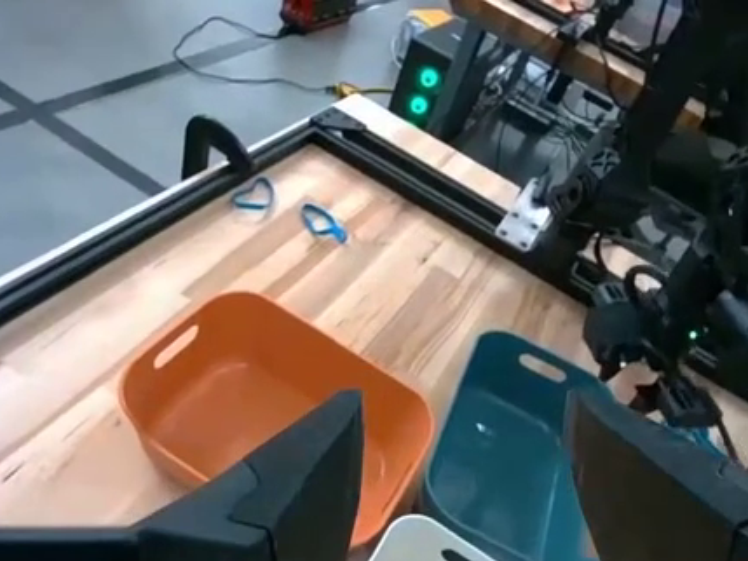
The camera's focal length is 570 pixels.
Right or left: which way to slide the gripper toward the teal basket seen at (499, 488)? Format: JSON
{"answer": "right"}
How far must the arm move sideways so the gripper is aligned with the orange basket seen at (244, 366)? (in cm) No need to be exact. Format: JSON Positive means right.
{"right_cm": -17}
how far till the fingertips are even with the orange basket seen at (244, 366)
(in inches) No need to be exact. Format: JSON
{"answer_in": 14}
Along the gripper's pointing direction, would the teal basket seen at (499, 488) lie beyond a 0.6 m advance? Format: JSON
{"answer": false}
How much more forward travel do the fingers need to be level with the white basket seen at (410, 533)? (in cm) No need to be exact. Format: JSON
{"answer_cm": 22}
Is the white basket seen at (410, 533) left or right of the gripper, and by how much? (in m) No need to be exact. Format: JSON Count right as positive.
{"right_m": -0.02}
